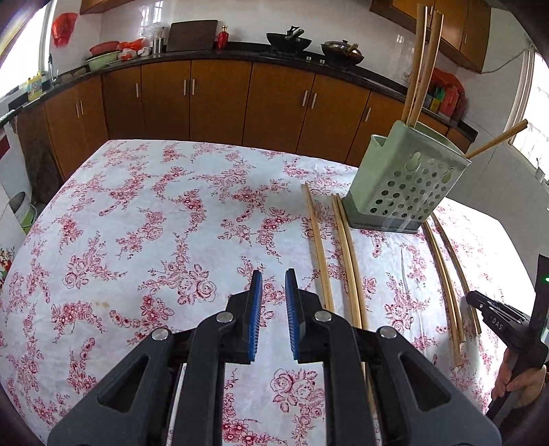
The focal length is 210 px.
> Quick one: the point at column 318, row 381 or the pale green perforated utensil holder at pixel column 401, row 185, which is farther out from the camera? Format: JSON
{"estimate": "pale green perforated utensil holder at pixel column 401, row 185"}
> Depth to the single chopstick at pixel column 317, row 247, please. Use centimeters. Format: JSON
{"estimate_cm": 21.8}
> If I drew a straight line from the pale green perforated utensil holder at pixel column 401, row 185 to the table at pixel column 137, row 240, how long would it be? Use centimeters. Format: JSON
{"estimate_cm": 28.7}
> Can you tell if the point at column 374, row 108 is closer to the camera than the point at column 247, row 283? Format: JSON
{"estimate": false}
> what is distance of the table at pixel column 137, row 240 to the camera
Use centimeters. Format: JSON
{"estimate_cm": 18.2}
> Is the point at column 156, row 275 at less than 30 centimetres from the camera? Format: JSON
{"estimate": true}
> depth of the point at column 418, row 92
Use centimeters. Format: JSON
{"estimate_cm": 11.8}
